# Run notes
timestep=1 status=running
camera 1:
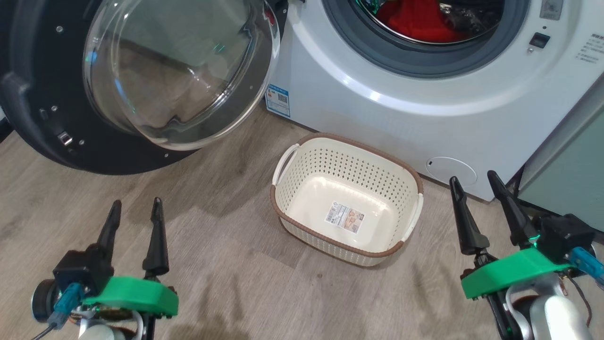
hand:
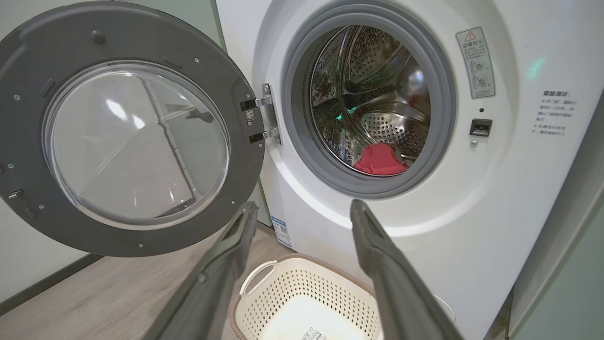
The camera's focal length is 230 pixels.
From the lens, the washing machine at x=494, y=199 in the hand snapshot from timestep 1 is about 30.3 centimetres away.
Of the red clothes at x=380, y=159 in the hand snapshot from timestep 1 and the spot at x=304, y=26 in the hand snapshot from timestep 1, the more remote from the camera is the red clothes at x=380, y=159 in the hand snapshot from timestep 1.
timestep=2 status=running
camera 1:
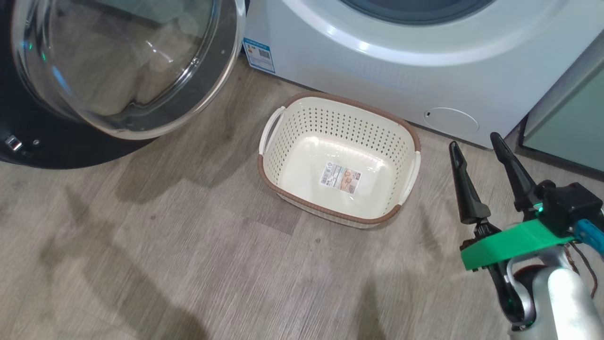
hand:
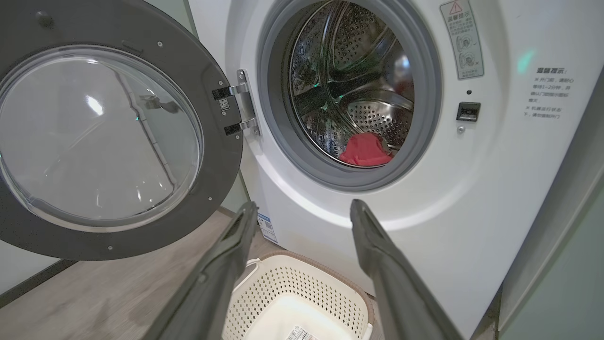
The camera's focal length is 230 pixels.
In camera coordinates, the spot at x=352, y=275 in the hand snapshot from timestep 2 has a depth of 55.9 centimetres.
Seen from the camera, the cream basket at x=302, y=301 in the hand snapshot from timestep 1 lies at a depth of 61.4 centimetres.
